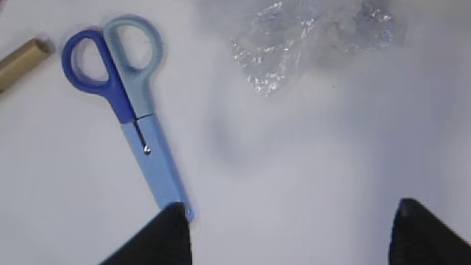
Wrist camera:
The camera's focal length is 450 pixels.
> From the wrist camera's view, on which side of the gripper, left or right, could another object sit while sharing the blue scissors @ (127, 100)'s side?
left
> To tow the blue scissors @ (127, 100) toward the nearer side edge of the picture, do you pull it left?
yes
